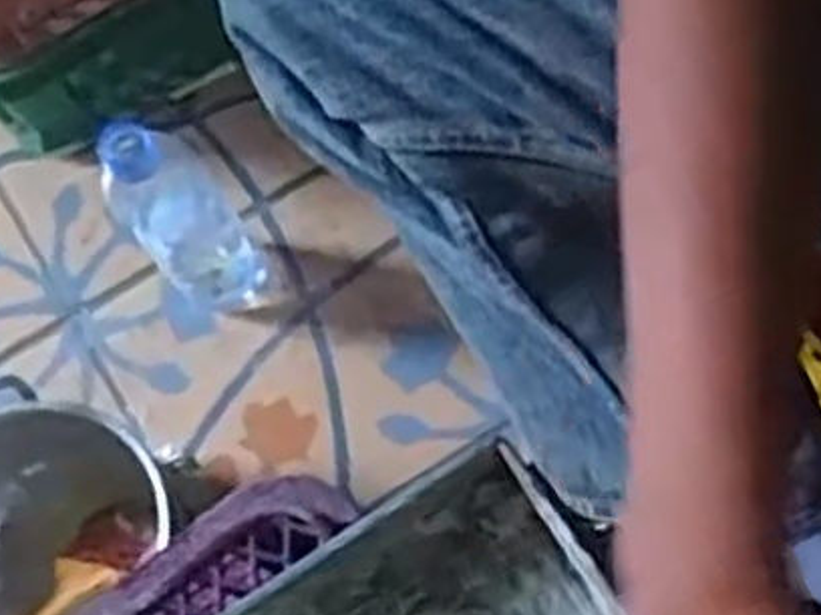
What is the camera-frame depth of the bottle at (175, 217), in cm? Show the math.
Edge pixels: (106, 127), (258, 309)
True size across the view: about 16.1 cm
Apparent size = sqrt((258 - 106)^2 + (309 - 127)^2) = 237 px
Focal length: about 1300 px
Distance = focal length * true size / apparent size = 1300 * 16.1 / 237 = 88.3 cm
